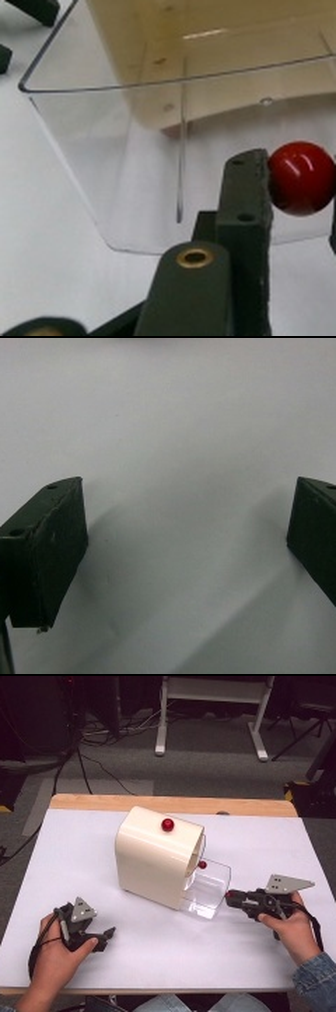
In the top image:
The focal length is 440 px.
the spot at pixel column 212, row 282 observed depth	6.3 cm.
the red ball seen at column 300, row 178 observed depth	9.3 cm.
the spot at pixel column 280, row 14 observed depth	28.6 cm.
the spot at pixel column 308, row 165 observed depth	9.3 cm.
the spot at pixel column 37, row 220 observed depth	21.3 cm.
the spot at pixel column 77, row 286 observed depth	18.0 cm.
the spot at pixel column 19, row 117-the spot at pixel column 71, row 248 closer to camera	The spot at pixel column 71, row 248.
